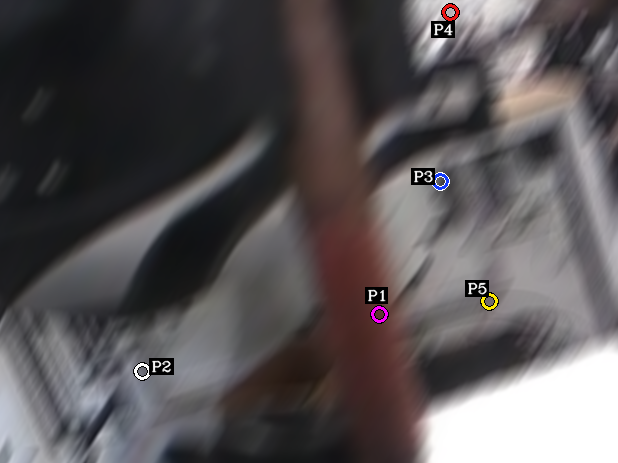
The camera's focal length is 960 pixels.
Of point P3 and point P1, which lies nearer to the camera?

Point P1.

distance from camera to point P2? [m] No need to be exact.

3.0 metres from the camera.

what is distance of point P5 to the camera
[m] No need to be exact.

About 2.8 metres from the camera.

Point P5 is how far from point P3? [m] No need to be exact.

Around 0.8 metres.

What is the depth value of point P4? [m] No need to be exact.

Somewhere near 2.0 metres.

